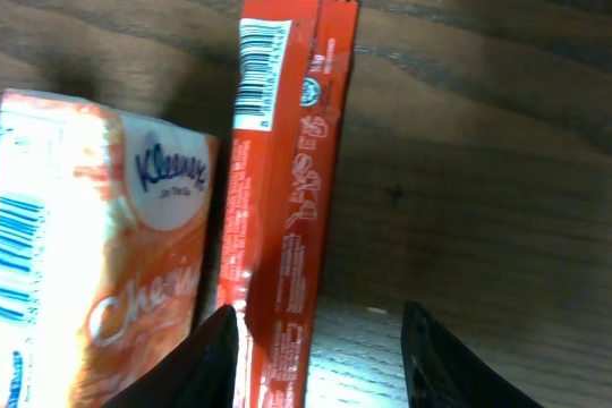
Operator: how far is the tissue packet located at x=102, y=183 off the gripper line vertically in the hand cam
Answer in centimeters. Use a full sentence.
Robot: Measured in the wrist cam image, the tissue packet located at x=102, y=183's vertical distance from the end effector's aim line is 4.6 cm up.
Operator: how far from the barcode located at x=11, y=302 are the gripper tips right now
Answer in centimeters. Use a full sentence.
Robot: The gap between the jaw tips and the barcode located at x=11, y=302 is about 6.5 cm.
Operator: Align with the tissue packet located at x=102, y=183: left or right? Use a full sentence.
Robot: With the gripper as reference, the tissue packet located at x=102, y=183 sits to the left.
